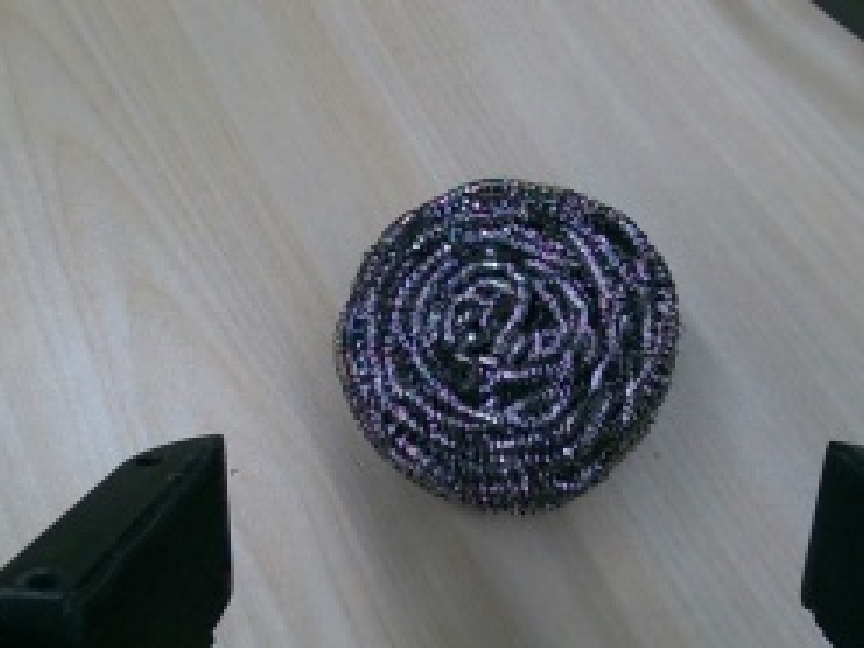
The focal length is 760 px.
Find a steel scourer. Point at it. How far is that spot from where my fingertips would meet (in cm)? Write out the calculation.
Where the fingertips would meet: at (503, 464), depth ≈ 11.2 cm
Steel scourer: at (508, 345), depth ≈ 12.5 cm
Forward = object depth − fingertip depth = 12.5 − 11.2 = 1.3 cm
Right of the fingertips ≈ 0.2 cm
Down from the fingertips ≈ -1.9 cm
Distance = √(forward² + right² + down²) = √(1.3² + 0.2² + (-1.9)²) = 2.3 cm
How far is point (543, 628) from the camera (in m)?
0.15
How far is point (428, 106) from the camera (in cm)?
17.8
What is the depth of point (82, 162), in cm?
17.9
